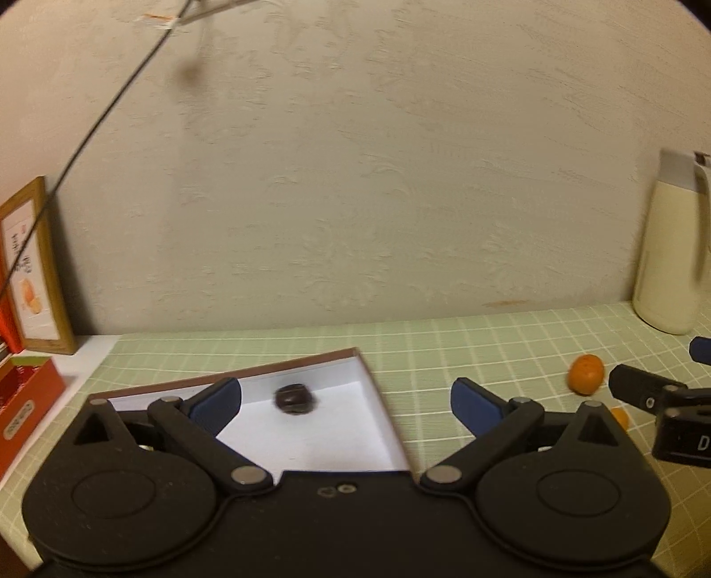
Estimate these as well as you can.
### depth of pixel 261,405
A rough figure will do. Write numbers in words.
thirteen inches

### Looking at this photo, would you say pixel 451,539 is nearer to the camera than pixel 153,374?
yes

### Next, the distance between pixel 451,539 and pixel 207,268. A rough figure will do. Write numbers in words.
twenty inches

